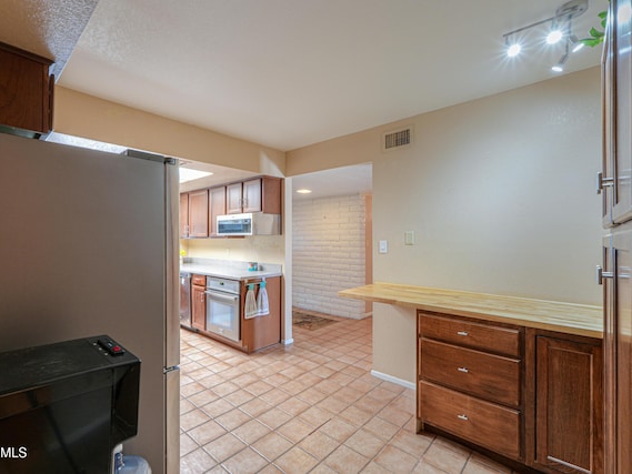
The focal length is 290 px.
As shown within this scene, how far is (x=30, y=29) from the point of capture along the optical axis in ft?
3.39

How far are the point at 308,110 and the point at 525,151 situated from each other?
172 cm

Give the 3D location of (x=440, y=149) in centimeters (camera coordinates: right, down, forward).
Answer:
(107, -76, 260)

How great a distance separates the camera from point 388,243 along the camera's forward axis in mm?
2900

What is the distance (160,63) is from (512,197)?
2632 millimetres

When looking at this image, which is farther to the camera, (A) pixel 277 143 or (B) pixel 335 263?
(B) pixel 335 263

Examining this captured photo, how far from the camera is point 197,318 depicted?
4061mm

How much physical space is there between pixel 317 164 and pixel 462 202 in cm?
167

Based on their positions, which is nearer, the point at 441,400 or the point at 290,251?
the point at 441,400

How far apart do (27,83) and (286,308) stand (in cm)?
319

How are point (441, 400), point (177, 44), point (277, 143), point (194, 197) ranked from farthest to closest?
point (194, 197), point (277, 143), point (441, 400), point (177, 44)

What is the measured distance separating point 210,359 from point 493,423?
8.96 ft

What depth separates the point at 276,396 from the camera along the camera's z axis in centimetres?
252

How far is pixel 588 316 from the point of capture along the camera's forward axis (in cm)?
176

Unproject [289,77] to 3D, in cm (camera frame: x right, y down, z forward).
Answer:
(-19, -112, 205)

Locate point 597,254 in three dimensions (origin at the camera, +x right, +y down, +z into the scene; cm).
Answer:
(182, 11, 200)

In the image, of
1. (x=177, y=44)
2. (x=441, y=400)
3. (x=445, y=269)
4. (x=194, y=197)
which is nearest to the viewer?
(x=177, y=44)

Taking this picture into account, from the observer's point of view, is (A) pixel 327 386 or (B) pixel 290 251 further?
(B) pixel 290 251

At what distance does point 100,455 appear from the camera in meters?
0.72

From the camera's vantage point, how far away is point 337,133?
320cm

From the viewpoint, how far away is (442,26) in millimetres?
1583

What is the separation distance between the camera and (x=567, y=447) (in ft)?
5.25

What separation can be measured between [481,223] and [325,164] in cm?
173
